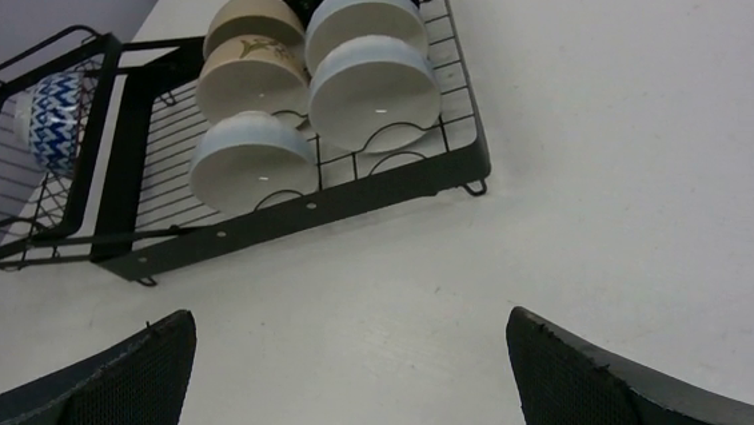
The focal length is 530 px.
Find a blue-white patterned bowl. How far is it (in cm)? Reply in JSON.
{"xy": [47, 116], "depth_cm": 50.1}
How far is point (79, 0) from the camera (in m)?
0.797
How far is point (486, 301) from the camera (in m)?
0.409
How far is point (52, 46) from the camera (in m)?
0.773
